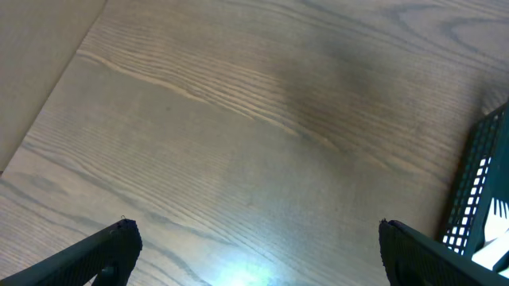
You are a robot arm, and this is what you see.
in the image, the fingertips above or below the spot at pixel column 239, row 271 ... above
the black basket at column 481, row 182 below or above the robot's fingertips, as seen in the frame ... above
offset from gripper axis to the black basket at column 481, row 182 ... right 10.0 in, down 3.7 in
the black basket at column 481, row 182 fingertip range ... 12.5 in
